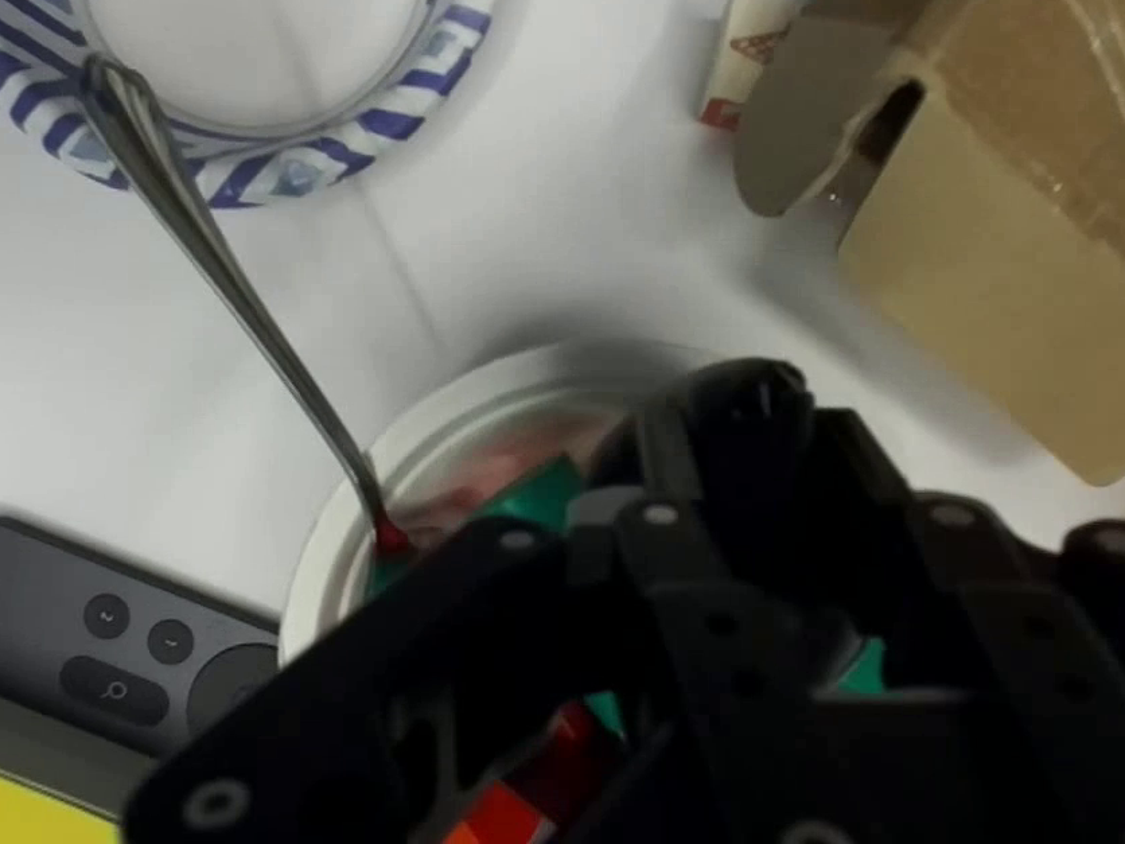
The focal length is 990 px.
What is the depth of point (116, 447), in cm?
29.1
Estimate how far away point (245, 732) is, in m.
0.09
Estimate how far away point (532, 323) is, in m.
0.29
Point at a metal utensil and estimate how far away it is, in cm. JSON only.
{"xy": [124, 112], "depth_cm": 19.7}
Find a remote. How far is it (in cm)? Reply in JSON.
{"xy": [53, 626], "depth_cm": 28.5}
